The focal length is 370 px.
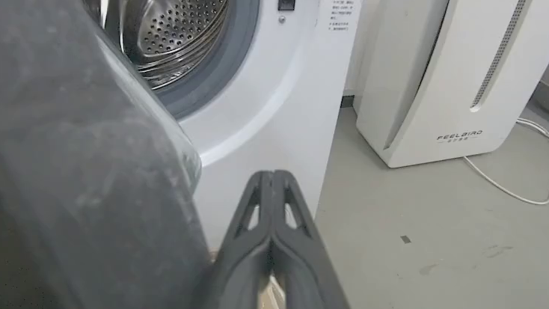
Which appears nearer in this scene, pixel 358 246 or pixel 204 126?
pixel 204 126

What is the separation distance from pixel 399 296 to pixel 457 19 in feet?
1.80

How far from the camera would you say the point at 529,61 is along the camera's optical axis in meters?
0.83

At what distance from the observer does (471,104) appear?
876mm

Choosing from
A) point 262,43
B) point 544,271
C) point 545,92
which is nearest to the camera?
point 262,43

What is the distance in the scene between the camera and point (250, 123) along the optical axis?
0.54m

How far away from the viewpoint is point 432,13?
740mm

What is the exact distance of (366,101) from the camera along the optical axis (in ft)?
3.38

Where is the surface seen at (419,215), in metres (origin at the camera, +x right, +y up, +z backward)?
(0.339, -0.143, -0.851)

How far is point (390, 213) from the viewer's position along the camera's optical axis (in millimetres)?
849

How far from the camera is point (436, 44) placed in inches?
30.77

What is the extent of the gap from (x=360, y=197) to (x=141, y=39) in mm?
613

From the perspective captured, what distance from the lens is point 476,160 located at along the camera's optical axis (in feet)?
3.39

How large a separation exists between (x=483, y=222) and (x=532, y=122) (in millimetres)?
580

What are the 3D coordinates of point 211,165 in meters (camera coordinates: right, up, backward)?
(-0.096, -0.017, -0.548)

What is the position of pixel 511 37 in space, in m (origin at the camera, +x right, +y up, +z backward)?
(0.512, 0.255, -0.777)

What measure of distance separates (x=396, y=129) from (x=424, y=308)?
44.0 centimetres

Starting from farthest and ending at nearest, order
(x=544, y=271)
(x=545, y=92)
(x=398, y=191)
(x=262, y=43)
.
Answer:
(x=545, y=92), (x=398, y=191), (x=544, y=271), (x=262, y=43)

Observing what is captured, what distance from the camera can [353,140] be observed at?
108.0 centimetres

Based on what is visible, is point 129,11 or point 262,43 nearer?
point 262,43

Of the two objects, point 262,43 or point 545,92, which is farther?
point 545,92

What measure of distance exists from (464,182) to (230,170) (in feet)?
2.27

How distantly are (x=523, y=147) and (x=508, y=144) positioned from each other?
44mm
